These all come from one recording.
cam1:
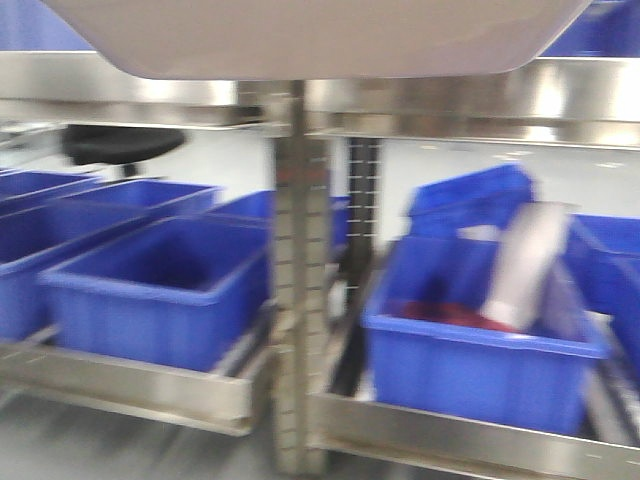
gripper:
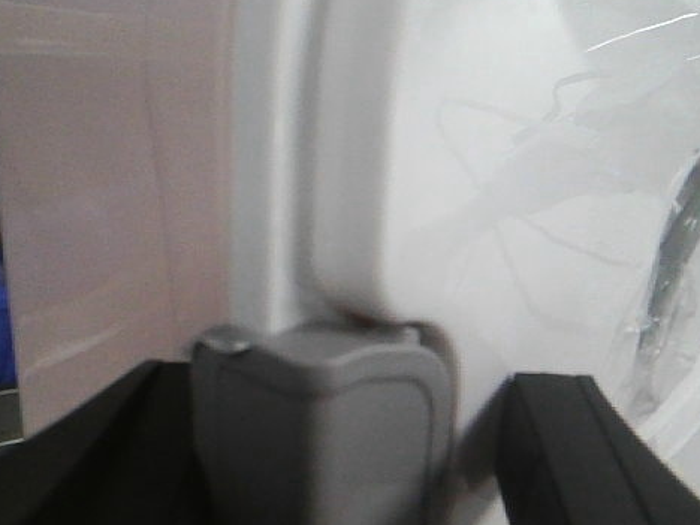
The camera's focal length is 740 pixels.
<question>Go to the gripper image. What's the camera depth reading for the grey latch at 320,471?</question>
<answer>Roughly 0.087 m</answer>
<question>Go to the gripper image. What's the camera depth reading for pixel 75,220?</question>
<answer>Roughly 0.140 m</answer>
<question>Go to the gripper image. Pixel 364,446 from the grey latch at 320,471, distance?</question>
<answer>Roughly 0.007 m</answer>
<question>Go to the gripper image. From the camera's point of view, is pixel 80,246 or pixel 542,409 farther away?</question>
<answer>Pixel 80,246</answer>
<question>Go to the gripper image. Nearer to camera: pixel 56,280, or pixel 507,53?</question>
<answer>Pixel 507,53</answer>
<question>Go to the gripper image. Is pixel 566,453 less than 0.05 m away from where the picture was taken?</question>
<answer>No</answer>
